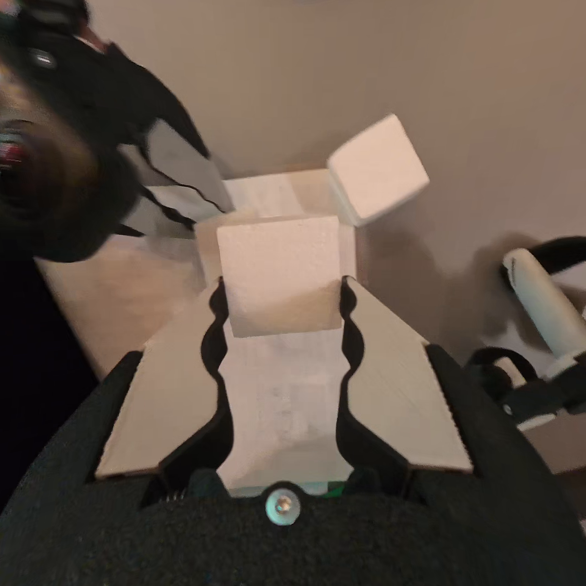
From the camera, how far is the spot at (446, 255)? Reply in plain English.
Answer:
Estimated at 252 mm.
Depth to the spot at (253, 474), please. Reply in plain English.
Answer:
The camera is 289 mm from the spot at (253, 474).
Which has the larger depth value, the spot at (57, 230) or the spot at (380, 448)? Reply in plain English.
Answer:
the spot at (57, 230)
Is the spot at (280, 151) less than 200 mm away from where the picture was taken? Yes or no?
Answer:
No
